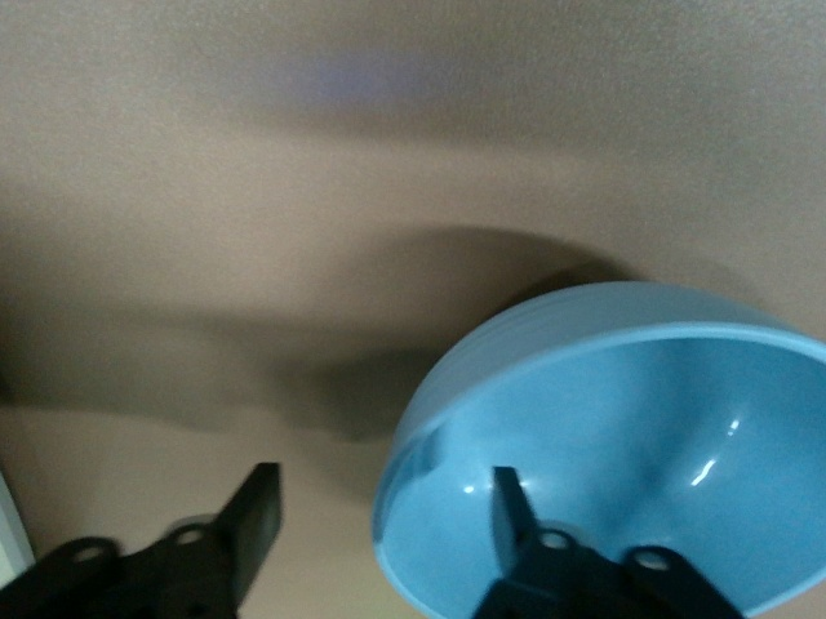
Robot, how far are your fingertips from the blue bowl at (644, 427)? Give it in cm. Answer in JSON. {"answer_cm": 9.6}
